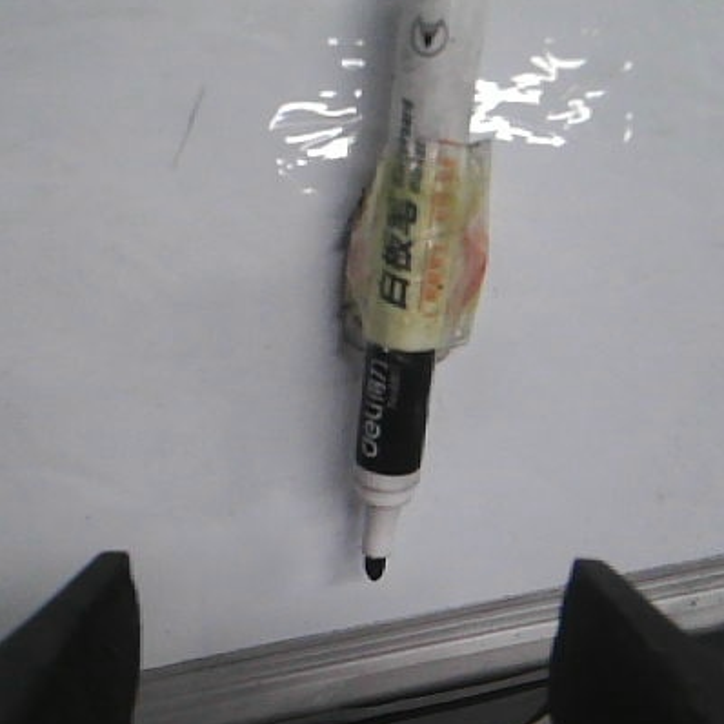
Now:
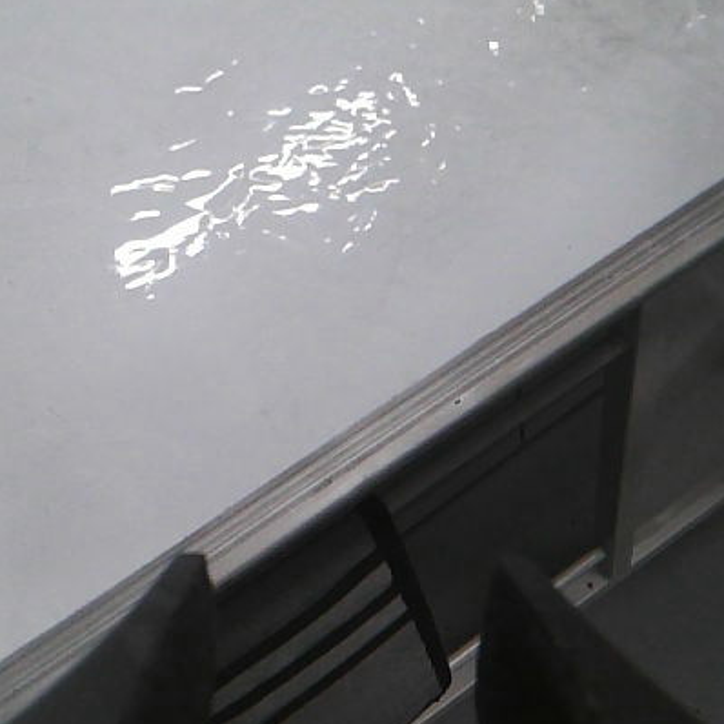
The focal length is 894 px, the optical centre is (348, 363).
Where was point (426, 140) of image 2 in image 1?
out of view
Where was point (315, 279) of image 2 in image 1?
out of view
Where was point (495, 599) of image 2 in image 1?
on the gripper
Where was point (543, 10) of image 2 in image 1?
out of view
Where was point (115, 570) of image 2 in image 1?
[419, 602]
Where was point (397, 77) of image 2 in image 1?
out of view
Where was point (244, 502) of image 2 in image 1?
hidden
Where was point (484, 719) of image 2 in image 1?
on the gripper
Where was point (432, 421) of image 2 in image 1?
out of view
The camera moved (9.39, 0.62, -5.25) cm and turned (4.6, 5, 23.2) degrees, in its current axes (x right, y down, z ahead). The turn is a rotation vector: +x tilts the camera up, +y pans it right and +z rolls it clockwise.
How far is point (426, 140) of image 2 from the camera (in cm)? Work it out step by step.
Same point in image 1: out of view, so can't triangulate
Estimated depth: about 28.0 cm
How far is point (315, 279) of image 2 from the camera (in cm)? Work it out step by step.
Same point in image 1: out of view, so can't triangulate
Estimated depth: about 27.6 cm
